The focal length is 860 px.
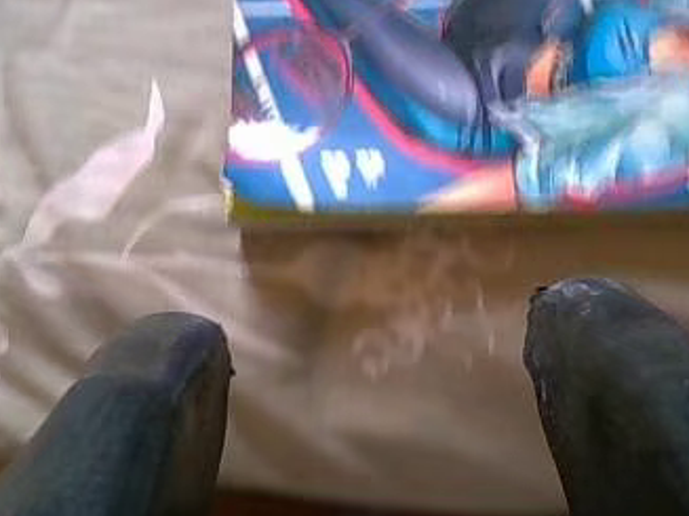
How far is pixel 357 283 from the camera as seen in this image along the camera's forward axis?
0.911ft

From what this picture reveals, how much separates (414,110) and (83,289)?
5.04 inches

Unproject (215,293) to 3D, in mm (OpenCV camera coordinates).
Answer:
(-44, 12, 284)

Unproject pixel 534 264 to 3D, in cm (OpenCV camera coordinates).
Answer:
(6.0, 0.2, 26.8)

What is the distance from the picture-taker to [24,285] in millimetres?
296

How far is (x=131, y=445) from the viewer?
66mm

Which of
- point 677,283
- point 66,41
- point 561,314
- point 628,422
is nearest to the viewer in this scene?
point 628,422

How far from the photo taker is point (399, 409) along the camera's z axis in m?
0.281

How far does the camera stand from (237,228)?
0.906 feet

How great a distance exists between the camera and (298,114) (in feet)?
0.895

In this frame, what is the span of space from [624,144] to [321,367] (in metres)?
0.121

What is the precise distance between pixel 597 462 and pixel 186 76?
0.240 meters

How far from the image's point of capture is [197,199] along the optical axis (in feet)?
0.938

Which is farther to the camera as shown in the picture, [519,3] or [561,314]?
[519,3]

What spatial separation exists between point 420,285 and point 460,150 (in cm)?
4.5

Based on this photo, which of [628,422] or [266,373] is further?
[266,373]

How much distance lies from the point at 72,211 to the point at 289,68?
3.56 inches

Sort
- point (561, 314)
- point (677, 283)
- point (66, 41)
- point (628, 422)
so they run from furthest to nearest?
point (66, 41), point (677, 283), point (561, 314), point (628, 422)

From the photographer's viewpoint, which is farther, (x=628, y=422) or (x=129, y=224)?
(x=129, y=224)

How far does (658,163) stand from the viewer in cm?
25.4

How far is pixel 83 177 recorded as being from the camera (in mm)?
294

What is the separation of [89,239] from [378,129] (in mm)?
107

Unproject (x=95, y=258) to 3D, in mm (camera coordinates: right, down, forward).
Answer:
(-86, 0, 291)
